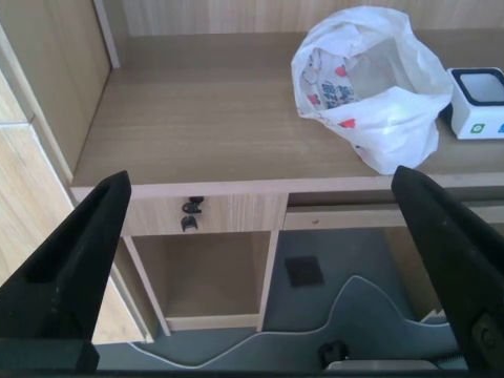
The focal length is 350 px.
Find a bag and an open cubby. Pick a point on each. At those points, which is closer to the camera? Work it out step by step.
Bag: pixel (370, 84), depth ≈ 62.0 cm
Open cubby: pixel (202, 284), depth ≈ 95.0 cm
Depths: 62.0 < 95.0
Closer to the camera: bag
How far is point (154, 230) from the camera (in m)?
0.563
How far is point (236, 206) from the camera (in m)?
0.529
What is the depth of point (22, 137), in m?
0.400
